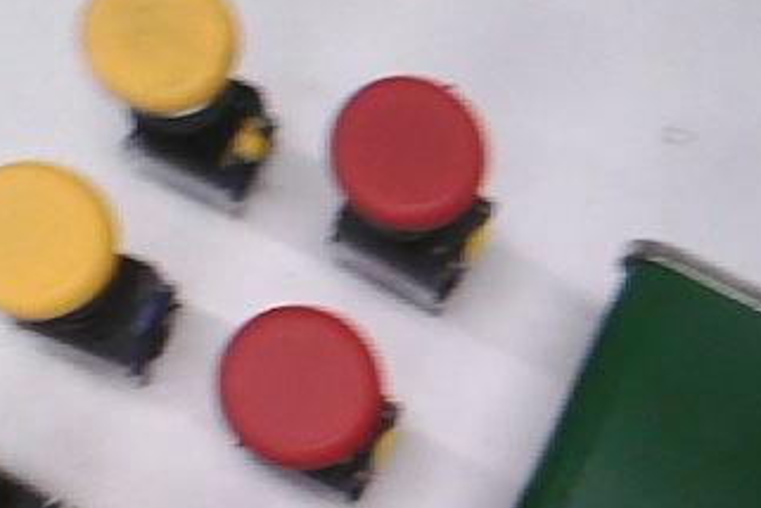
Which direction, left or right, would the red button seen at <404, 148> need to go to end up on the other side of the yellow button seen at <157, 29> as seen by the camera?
left

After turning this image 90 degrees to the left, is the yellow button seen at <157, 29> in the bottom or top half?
bottom

